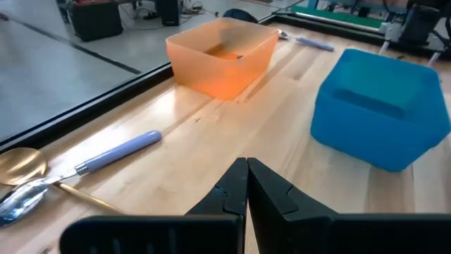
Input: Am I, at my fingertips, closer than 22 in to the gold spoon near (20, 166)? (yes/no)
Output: yes
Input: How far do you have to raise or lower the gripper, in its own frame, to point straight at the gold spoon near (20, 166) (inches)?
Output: down by 2.2 in
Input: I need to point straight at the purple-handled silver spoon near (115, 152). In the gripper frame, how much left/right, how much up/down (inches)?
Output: left by 5.1 in; down by 2.1 in
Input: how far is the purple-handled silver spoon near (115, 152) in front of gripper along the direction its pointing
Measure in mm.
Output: 124 mm
